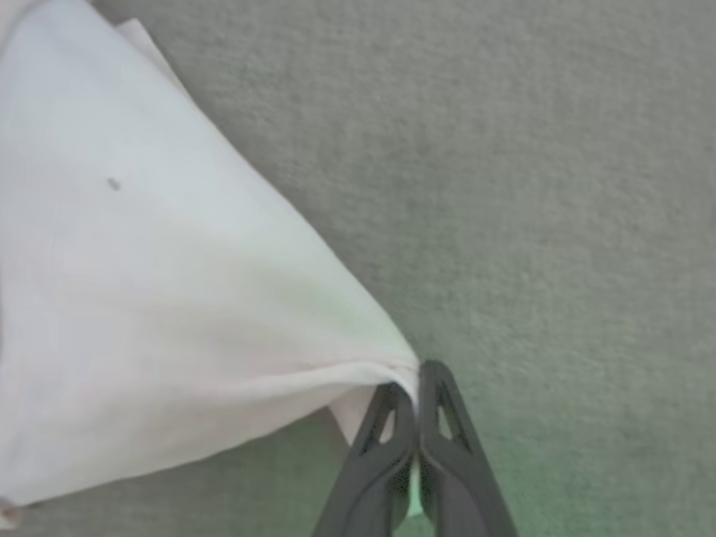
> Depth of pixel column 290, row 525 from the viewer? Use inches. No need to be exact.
roughly 4 inches
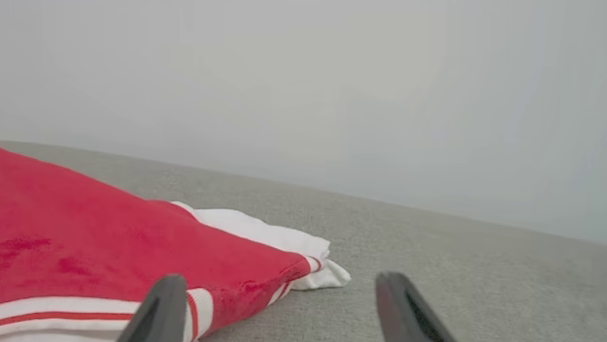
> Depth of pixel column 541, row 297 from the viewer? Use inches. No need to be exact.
roughly 14 inches
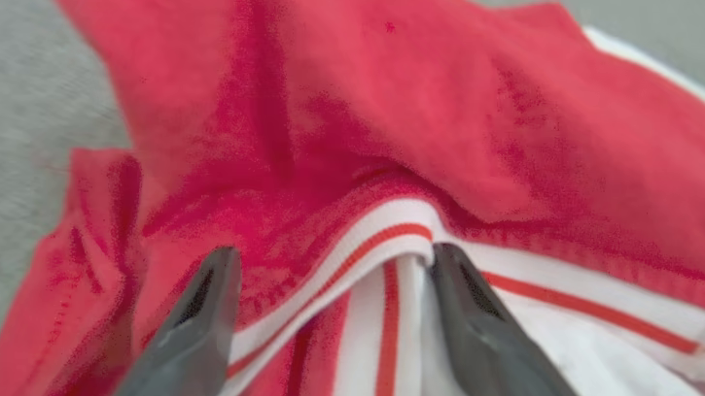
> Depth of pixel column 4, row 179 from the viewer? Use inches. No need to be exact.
roughly 6 inches
